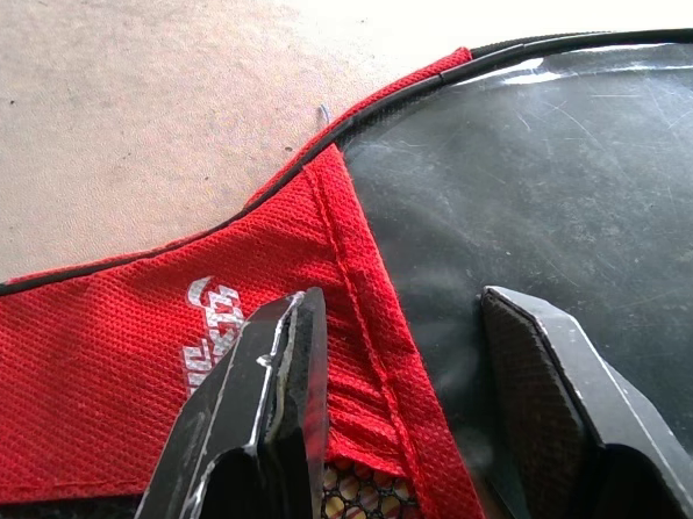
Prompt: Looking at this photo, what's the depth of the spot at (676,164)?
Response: 4.5 in from the camera.

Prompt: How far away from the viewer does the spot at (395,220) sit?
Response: Approximately 4.2 in.

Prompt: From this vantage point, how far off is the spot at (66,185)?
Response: Looks like 5.3 in.

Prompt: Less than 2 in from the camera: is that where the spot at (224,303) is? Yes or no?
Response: no

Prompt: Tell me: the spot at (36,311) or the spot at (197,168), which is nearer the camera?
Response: That would be the spot at (36,311).

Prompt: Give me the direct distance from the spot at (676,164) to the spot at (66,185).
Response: I'd say 6.5 in.

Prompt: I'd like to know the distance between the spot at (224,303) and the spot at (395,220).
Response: It's about 1.7 in.

